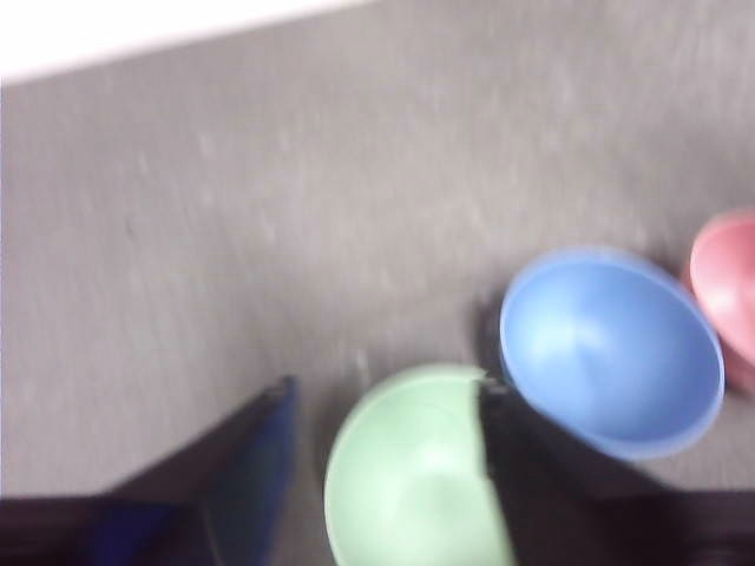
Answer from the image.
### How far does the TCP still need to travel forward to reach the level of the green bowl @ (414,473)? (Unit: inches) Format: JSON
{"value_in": 7.7}

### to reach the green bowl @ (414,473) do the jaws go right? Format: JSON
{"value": true}

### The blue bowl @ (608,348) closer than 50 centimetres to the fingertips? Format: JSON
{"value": true}

